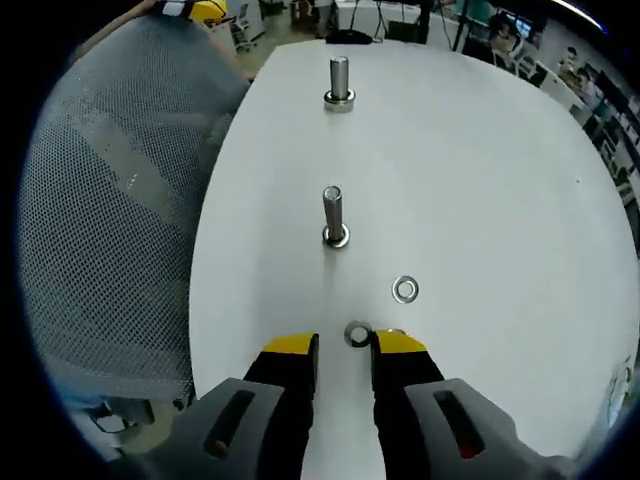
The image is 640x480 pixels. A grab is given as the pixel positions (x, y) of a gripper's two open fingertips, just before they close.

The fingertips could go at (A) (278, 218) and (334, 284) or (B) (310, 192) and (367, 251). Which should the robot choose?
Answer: B

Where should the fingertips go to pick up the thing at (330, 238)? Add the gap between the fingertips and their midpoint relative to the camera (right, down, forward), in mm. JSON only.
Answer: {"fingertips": [[308, 209], [363, 232]], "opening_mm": 38, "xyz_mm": [1, -12, 129]}

